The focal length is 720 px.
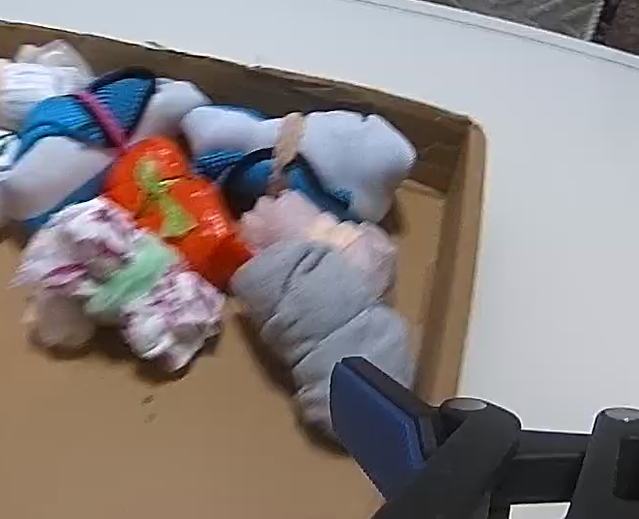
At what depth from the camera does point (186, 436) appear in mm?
243

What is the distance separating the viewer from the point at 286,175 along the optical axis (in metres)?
0.285

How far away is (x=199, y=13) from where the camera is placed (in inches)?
17.23

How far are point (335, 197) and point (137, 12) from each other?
238 mm

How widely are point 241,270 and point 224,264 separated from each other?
0.041 ft

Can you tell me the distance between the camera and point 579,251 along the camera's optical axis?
1.087 ft

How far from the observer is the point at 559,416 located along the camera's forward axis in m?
0.270

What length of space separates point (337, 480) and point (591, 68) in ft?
1.092

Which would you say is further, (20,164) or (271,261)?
(20,164)

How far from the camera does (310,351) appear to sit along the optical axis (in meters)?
0.236

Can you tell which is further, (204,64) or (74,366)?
(204,64)

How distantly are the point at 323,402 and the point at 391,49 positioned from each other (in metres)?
0.264

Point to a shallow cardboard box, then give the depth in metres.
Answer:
(471, 222), 0.260 metres

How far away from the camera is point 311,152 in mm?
284

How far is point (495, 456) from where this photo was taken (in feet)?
0.287

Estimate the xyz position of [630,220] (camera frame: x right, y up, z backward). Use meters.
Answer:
(0.164, 0.017, -0.349)

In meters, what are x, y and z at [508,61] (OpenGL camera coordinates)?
(0.123, 0.121, -0.434)

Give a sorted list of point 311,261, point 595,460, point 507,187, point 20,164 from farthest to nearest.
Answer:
point 507,187 → point 20,164 → point 311,261 → point 595,460
